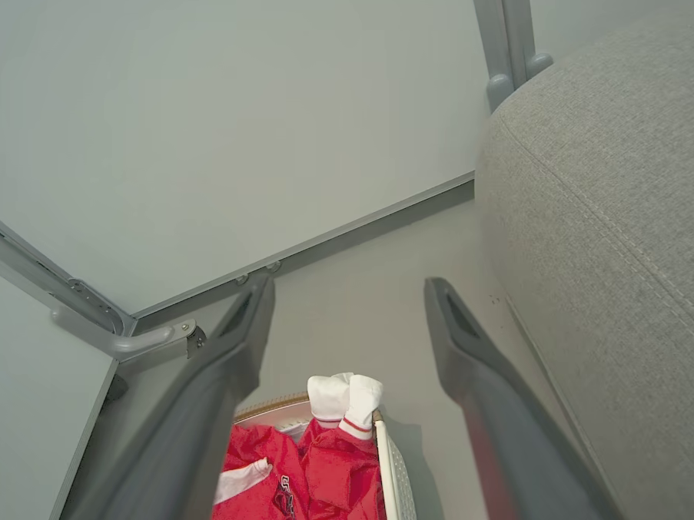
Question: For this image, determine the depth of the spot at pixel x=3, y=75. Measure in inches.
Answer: 22.8 inches

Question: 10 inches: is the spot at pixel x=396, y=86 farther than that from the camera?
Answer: yes

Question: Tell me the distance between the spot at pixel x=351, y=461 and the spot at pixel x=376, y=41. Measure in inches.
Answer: 23.1 inches

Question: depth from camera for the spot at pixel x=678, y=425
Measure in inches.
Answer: 7.3 inches

